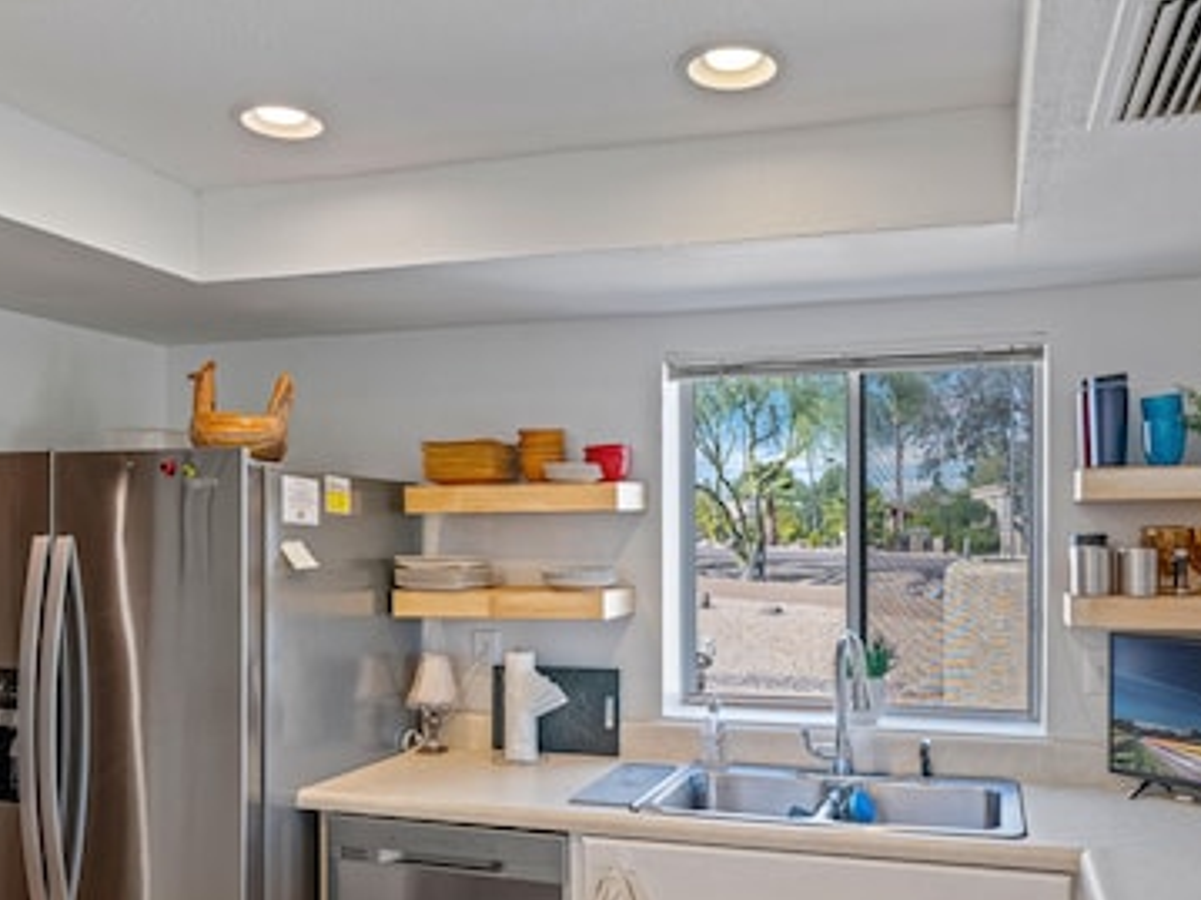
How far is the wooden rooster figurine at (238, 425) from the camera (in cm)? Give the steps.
Edges: (189, 411), (293, 411)
True size ~ 25.4 cm
Size in pixels = 293 - 189 = 104 px
Focal length ~ 1110 px
Depth = focal length * true size / size in pixels = 1110 * 25.4 / 104 = 271.1 cm
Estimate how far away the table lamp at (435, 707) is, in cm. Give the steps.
Edges: (443, 653), (420, 750)
True size ~ 27.7 cm
Size in pixels = sqrt((443 - 420)**2 + (750 - 653)**2) = 100 px
Depth = focal length * true size / size in pixels = 1110 * 27.7 / 100 = 307.5 cm
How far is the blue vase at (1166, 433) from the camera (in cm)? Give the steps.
Edges: (1162, 392), (1166, 466)
True size ~ 16.2 cm
Size in pixels = sqrt((1166 - 1162)**2 + (466 - 392)**2) = 74 px
Depth = focal length * true size / size in pixels = 1110 * 16.2 / 74 = 243.0 cm
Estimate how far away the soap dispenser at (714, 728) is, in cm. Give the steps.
Edges: (714, 696), (714, 769)
True size ~ 18.9 cm
Size in pixels = 769 - 696 = 73 px
Depth = focal length * true size / size in pixels = 1110 * 18.9 / 73 = 287.4 cm
